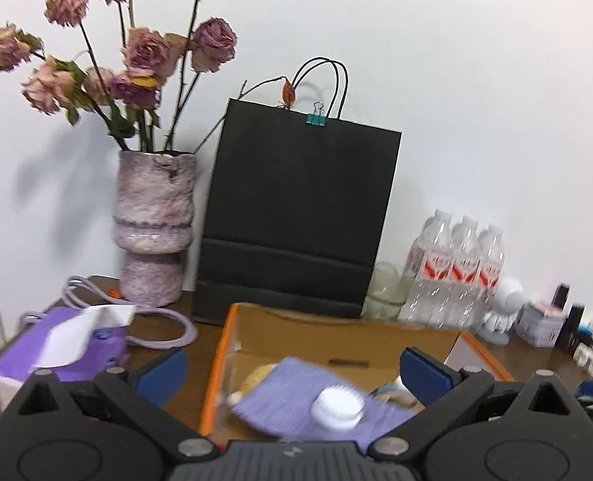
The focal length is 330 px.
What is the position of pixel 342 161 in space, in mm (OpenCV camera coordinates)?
(65, -113, 463)

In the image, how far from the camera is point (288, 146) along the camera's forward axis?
460 mm

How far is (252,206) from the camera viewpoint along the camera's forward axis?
1.529ft

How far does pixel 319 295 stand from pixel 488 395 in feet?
1.383

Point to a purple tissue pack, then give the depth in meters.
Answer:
(59, 351), 0.216 meters

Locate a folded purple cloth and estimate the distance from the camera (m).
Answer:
(283, 397), 0.258 m

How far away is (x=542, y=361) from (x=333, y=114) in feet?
2.108

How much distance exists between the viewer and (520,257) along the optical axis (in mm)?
628

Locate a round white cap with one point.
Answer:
(338,407)

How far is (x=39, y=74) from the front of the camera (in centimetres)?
27.6

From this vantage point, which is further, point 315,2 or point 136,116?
point 315,2

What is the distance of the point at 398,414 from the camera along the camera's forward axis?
252 mm

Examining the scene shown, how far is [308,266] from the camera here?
48.6 cm

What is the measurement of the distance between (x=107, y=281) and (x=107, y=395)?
1.890ft

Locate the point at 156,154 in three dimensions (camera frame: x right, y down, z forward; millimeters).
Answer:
(-192, -122, 426)

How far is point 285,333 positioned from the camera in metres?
0.420

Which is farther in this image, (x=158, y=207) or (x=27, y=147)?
(x=27, y=147)

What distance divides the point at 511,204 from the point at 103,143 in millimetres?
822

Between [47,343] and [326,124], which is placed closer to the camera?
[47,343]

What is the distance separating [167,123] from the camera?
53.7 centimetres
